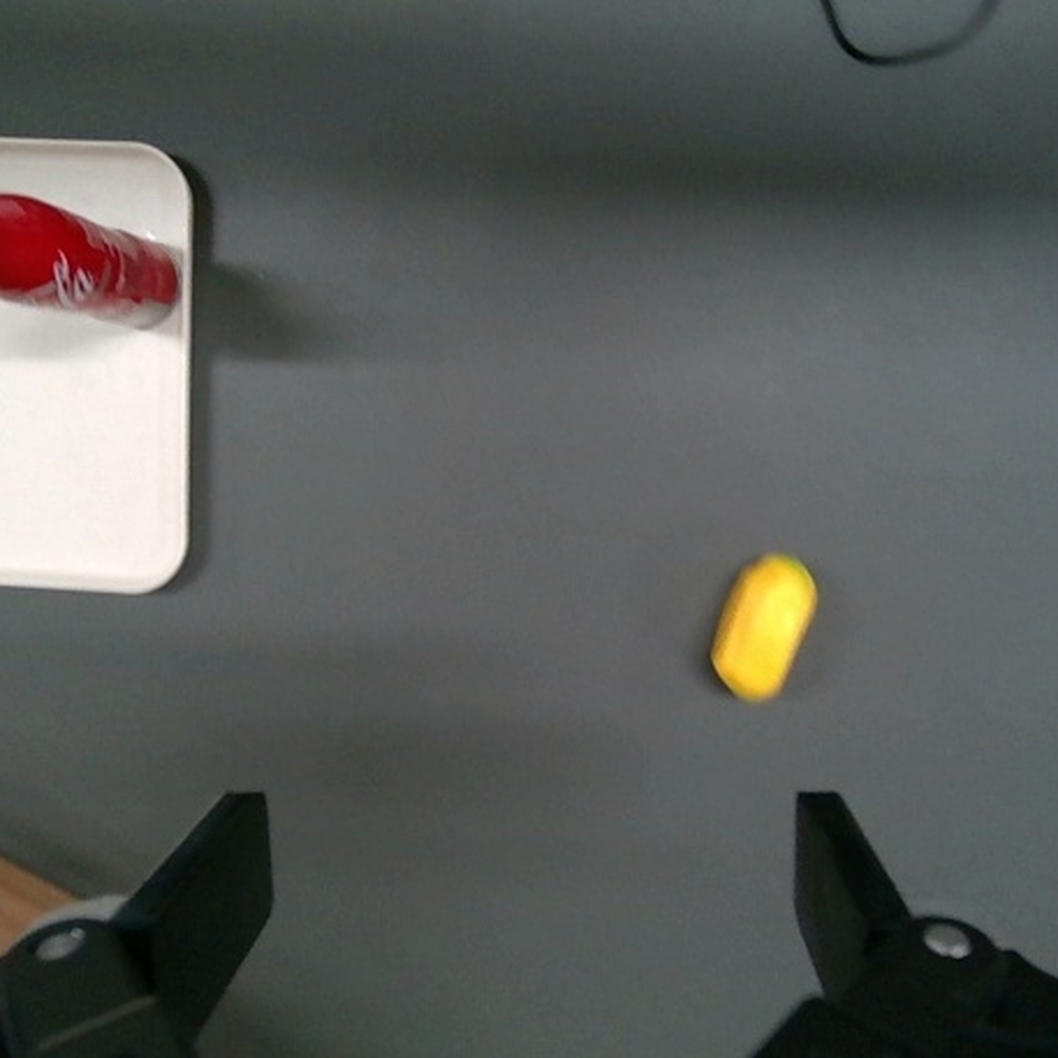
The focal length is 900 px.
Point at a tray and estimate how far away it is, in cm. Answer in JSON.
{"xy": [8, 438], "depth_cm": 54.3}
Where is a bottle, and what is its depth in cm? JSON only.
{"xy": [24, 248], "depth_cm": 40.8}
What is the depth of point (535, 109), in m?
0.519
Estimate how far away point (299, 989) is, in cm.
56.5
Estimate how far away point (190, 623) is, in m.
0.549
